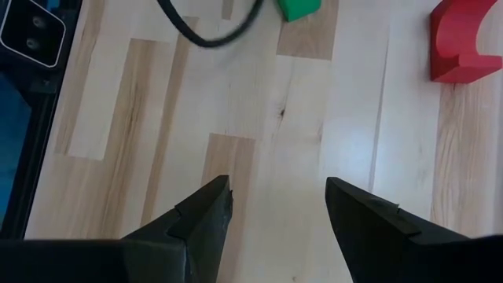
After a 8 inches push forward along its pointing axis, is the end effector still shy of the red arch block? no
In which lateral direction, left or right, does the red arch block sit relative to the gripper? right
